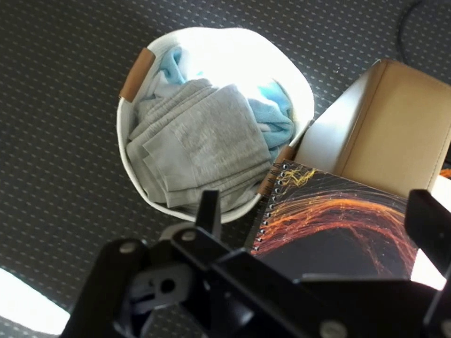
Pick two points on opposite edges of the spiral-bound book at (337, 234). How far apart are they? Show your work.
True size ~ 15.0 cm
Opposite edges: (264, 211), (415, 259)
Size in pixels = sqrt((415 - 264)**2 + (259 - 211)**2) = 158 px
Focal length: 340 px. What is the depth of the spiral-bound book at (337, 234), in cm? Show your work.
Distance from the camera = focal length * true size / size in pixels = 340 * 15.0 / 158 = 32.3 cm
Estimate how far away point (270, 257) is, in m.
0.328
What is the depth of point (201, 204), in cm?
14.3
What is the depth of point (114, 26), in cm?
105.5
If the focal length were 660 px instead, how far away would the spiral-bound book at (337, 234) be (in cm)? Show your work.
Distance from the camera = focal length * true size / size in pixels = 660 * 15.0 / 158 = 62.7 cm
